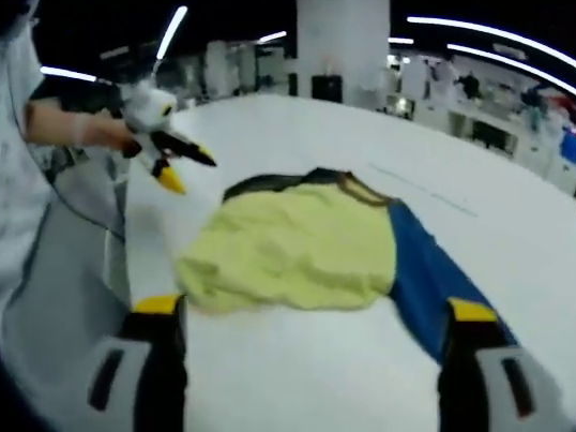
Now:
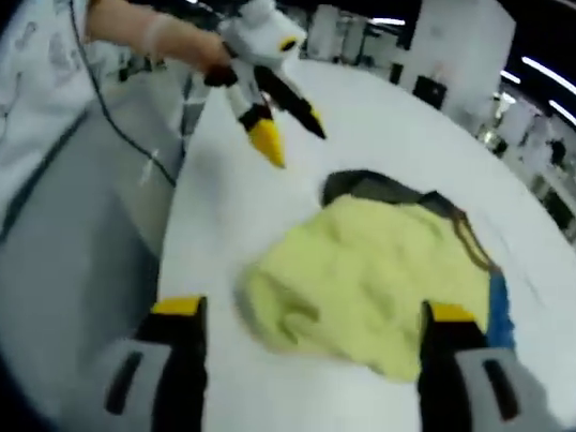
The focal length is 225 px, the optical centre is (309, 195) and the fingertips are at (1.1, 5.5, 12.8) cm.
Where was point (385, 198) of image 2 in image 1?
[269, 188]
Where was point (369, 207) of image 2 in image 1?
[252, 199]
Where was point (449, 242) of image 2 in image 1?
[337, 199]
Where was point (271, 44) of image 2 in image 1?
[156, 114]
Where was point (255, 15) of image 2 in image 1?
[140, 97]
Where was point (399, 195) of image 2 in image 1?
[283, 183]
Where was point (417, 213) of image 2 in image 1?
[299, 189]
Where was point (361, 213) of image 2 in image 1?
[246, 205]
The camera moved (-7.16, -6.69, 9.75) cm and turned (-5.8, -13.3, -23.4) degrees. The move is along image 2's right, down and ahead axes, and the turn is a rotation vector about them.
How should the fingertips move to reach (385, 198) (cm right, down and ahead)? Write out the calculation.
Match in image 1: (269, 188)
Lens distortion: small
With the camera's turn undone = (269, 188) rotated by (5.8, 13.3, 23.4) degrees = (331, 161)
Parallax in x = 331 − 385 = -54 px
Pixels from centre = 331 − 309 = 22 px
Depth = (focal length × move right − pixels from centre × move ahead) / parallax = (225 × (-7.16) − 22 × 9.75) / (-54) = (-1611 − 214.5) / (-54) = -1825.5 / (-54) = 33.8 cm
Right of the camera ≈ 11.9 cm
Down from the camera ≈ 0.5 cm
From the fingertips = (right, down, depth) − fingertips = (11.9, 0.5, 33.8) − (1.1, 5.5, 12.8) = (10.8, -5.0, 21.0) cm
Between the fingers? no
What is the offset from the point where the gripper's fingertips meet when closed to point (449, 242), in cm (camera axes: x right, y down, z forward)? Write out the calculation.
Match in image 1: (337, 199)
Lens distortion: too large to triangulate
Depth by eye ≈ 29.0 cm
Right of the camera ≈ 21.3 cm
Down from the camera ≈ 7.1 cm
From the fingertips = (right, down, depth) − fingertips = (21.3, 7.1, 29.0) − (1.1, 5.5, 12.8) = (20.2, 1.6, 16.2) cm
Between the fingers? no
